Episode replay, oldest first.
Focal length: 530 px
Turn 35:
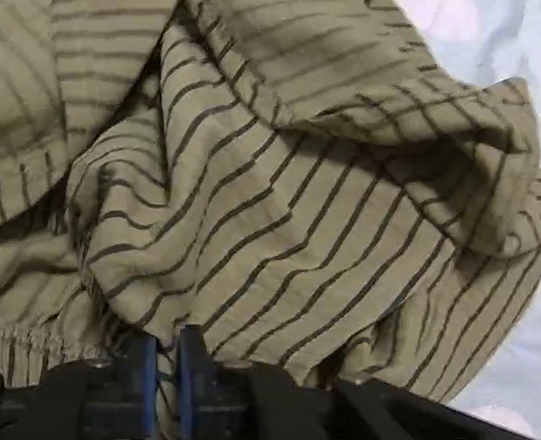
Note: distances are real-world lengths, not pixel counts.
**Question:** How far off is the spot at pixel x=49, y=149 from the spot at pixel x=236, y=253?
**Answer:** About 0.082 m.

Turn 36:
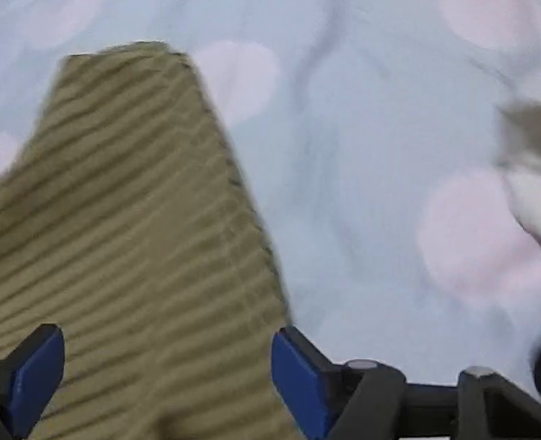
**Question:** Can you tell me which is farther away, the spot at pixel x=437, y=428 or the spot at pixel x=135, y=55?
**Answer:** The spot at pixel x=135, y=55.

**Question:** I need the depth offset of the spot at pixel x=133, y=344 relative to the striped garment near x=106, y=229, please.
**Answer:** About -0.041 m.

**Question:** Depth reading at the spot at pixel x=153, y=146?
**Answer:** About 0.298 m.

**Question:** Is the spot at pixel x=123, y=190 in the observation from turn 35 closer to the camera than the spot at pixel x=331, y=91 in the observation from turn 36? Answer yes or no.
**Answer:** Yes.

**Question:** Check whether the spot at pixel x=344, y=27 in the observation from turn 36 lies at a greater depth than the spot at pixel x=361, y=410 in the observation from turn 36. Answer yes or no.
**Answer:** Yes.

